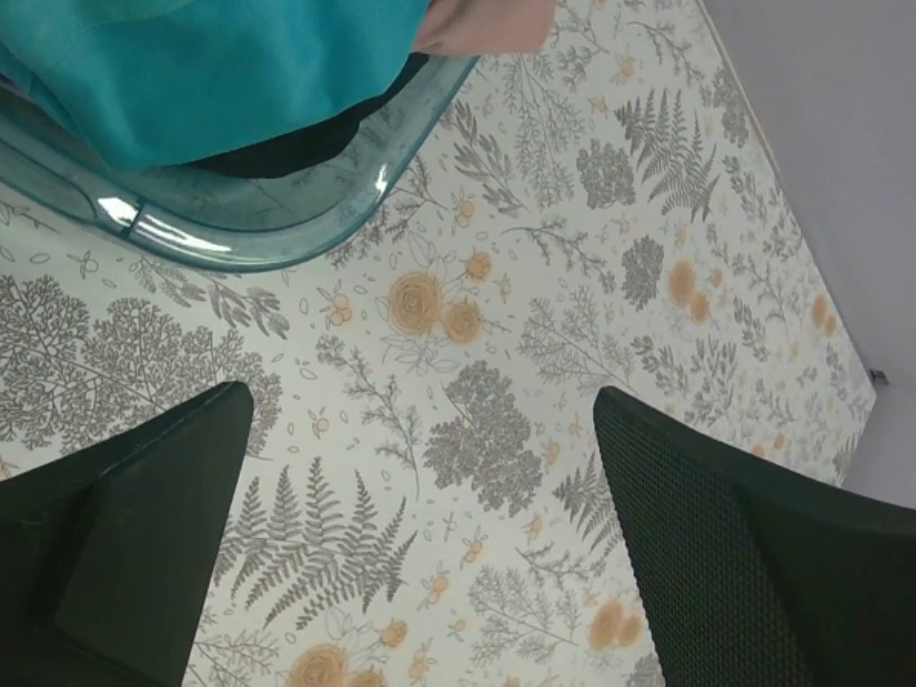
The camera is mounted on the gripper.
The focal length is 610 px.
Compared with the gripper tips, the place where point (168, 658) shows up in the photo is lower.
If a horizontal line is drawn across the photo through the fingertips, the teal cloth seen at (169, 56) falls above it.
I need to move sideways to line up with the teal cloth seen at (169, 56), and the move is 76 millimetres to the left.
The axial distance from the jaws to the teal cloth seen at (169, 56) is 95 millimetres.
